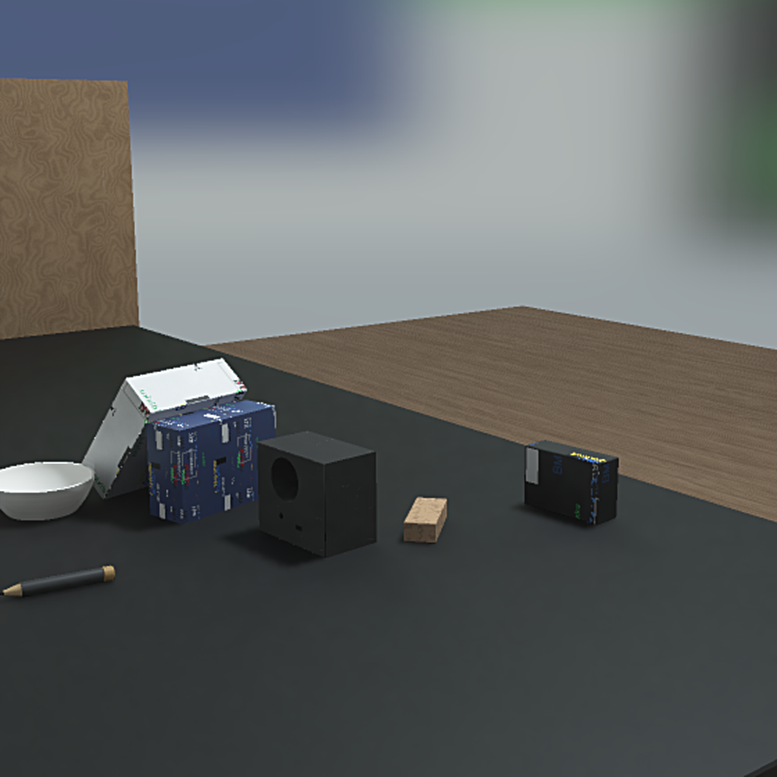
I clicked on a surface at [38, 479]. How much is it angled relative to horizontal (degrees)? 63
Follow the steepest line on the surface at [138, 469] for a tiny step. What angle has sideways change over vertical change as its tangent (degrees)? 38
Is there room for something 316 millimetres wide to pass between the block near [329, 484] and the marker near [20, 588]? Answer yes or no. No
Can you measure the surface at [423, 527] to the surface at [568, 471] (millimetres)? 159
